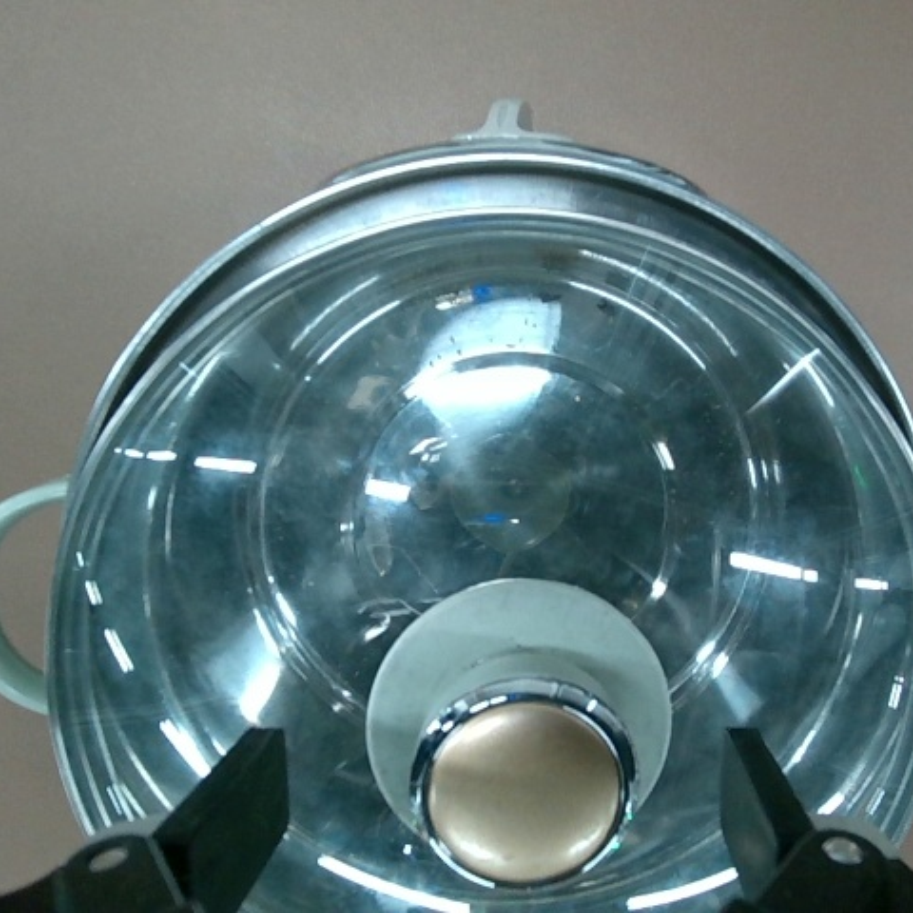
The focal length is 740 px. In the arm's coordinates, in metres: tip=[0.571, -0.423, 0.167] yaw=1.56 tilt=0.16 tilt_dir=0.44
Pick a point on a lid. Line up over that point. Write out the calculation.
Lid: pixel (472, 390)
Where the gripper would land: (505, 743)
Offset right in the picture: about -0.007 m
Offset up in the picture: about 0.072 m
Picture right, in the arm's axes = (cos(yaw), sin(yaw)) = (cos(1.56), sin(1.56)) = (0.011, 1.000)
Picture up, in the arm's axes = (-sin(yaw), cos(yaw)) = (-1.000, 0.011)
Move = offset right * picture right + offset up * picture up = -0.007 * (0.011, 1.000) + 0.072 * (-1.000, 0.011) = (-0.072, -0.006) m
New position = tip + move = (0.571, -0.423) + (-0.072, -0.006) = (0.499, -0.429) m
Distance to move = sqrt((-0.072)^2 + (-0.006)^2) = 0.072 m
Lined up to begin with (within 0.02 m)? 0.072 >= 0.02, so no
